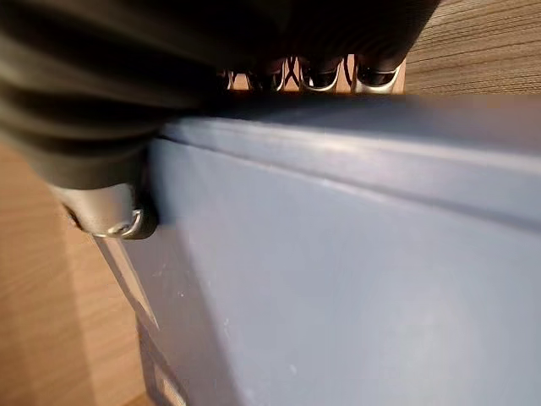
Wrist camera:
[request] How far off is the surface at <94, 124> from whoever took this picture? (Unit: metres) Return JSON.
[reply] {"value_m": 0.060}
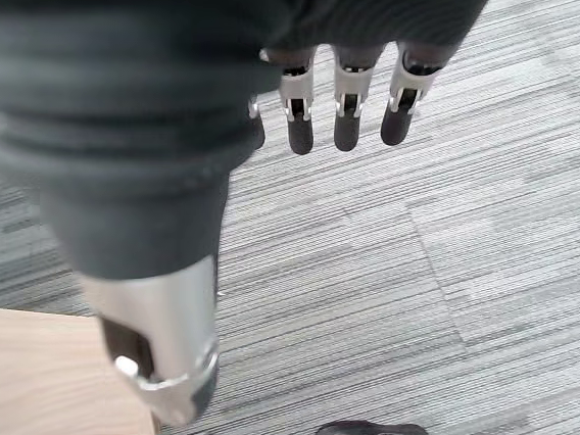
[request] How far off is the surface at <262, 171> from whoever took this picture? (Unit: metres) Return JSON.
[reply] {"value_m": 0.673}
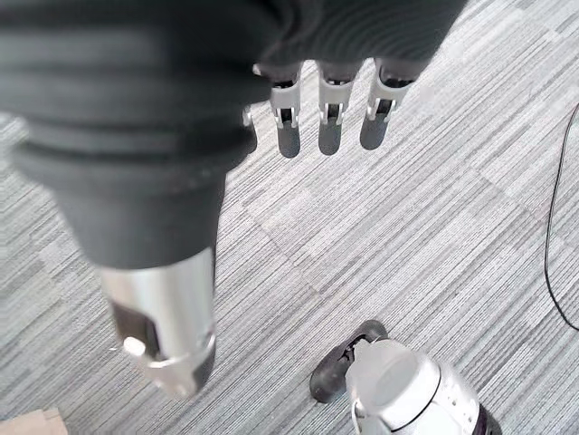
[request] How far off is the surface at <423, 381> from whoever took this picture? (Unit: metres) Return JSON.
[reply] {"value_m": 0.241}
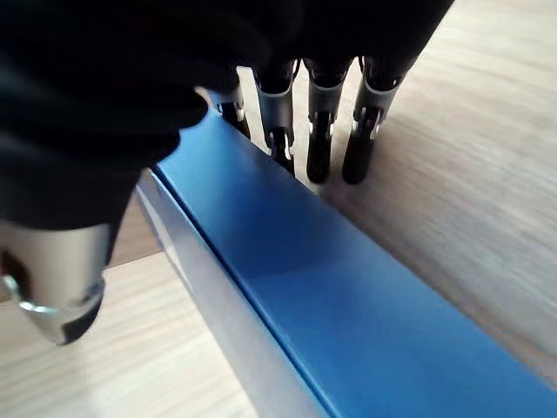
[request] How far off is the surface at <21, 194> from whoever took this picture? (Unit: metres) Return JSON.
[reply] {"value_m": 0.061}
